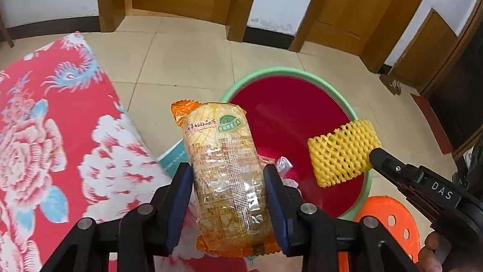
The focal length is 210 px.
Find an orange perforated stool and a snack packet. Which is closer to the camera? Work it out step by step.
Orange perforated stool: at (391, 214), depth ≈ 30.6 cm
Snack packet: at (234, 224), depth ≈ 9.7 cm
Compare the depths: 9.7 < 30.6
Answer: snack packet
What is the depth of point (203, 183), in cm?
10.7
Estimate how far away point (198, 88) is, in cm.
102.6
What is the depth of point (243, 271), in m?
0.14
